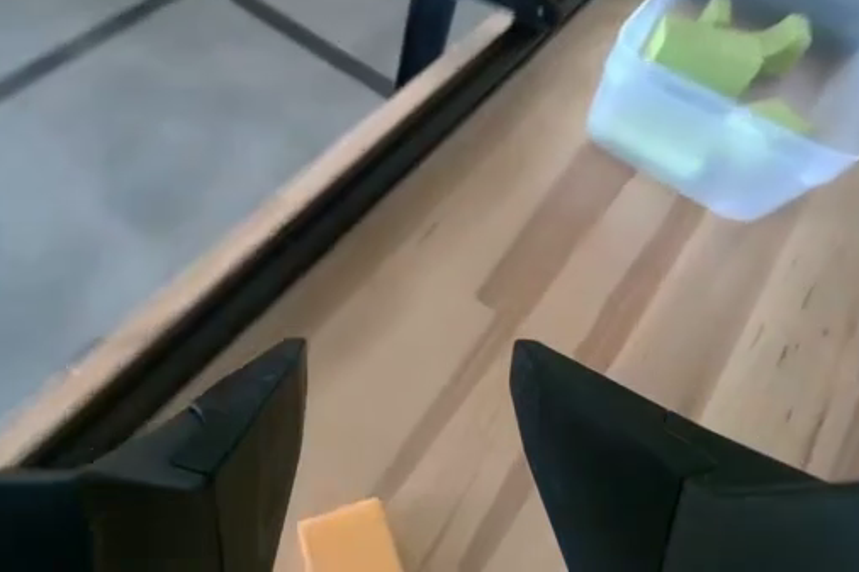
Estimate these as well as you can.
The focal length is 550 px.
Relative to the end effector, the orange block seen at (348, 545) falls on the left.
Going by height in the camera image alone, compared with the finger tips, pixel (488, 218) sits higher.
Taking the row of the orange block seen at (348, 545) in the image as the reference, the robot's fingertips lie above it.
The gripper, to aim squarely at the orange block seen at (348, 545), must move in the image down.
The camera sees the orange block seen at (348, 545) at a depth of 0.187 metres.
